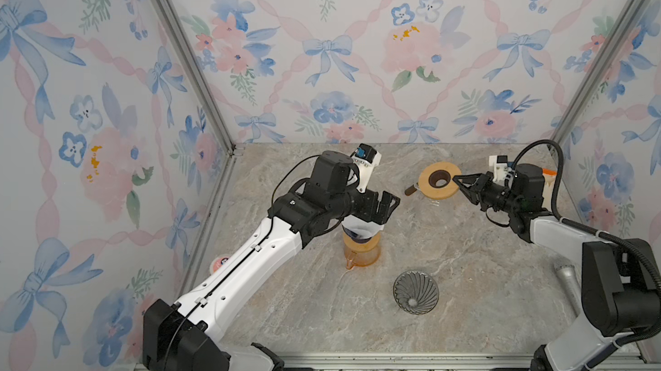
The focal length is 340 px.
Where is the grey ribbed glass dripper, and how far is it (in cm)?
(416, 291), 85.8 cm
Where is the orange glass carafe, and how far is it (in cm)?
(359, 251), 87.0 cm
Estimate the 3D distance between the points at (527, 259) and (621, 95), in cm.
52.4
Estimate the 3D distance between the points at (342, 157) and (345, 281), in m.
0.442
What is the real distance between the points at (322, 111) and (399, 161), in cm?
31.5
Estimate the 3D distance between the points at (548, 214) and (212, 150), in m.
1.041
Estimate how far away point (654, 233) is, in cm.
82.2
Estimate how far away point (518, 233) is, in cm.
72.8
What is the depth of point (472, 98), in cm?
112.1
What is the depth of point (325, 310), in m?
0.860
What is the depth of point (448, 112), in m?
1.156
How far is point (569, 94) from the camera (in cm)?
110.8
